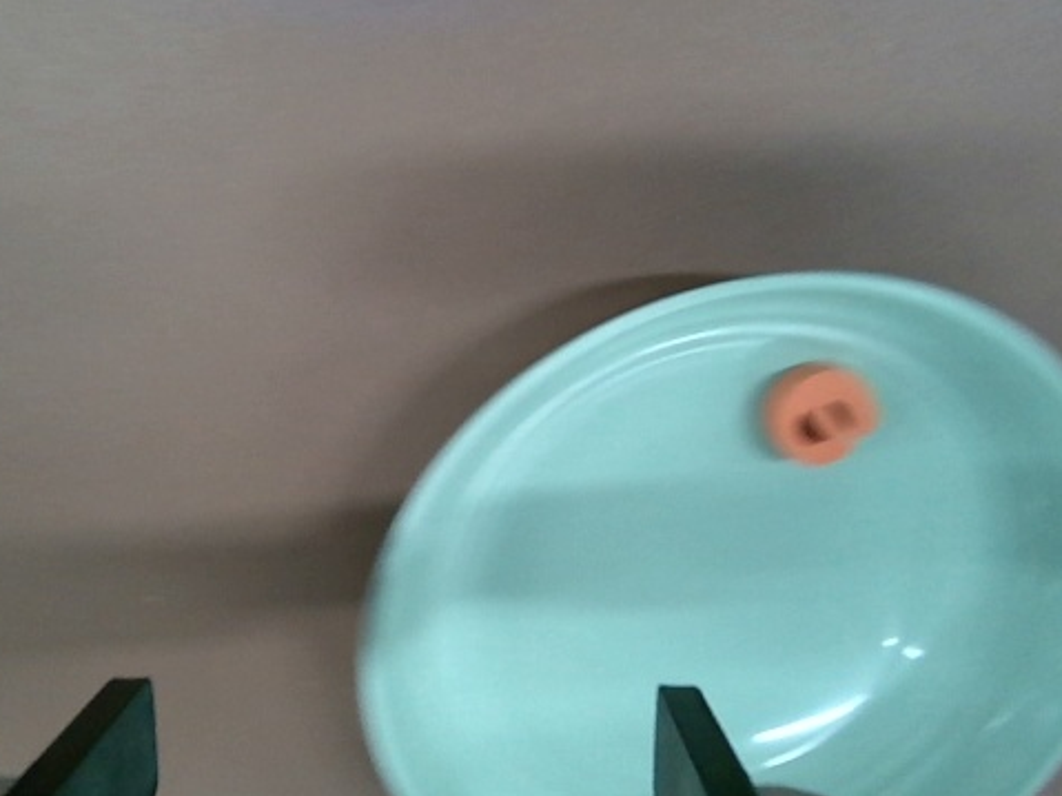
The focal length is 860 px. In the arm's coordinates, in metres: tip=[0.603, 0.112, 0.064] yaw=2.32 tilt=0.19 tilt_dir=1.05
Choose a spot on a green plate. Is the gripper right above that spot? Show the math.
Green plate: at (706, 586)
Spot straight below the gripper: (411, 580)
Gap right in the picture ≈ 0.080 m
Gap up in the picture ≈ -0.016 m
Picture right, in the arm's axes = (cos(yaw), sin(yaw)) = (cos(2.32), sin(2.32)) = (-0.681, 0.732)
Picture up, in the arm's axes = (-sin(yaw), cos(yaw)) = (-0.732, -0.681)
Move = gap right × picture right + gap up × picture up = 0.080 × (-0.681, 0.732) + (-0.016) × (-0.732, -0.681) = (-0.043, 0.069) m
Target = tip + move = (0.603, 0.112) + (-0.043, 0.069) = (0.560, 0.181) m
Length of the move = √((-0.043)² + 0.069²) = 0.081 m
Lined up (within 0.02 m)? 0.081 ≥ 0.02, so no
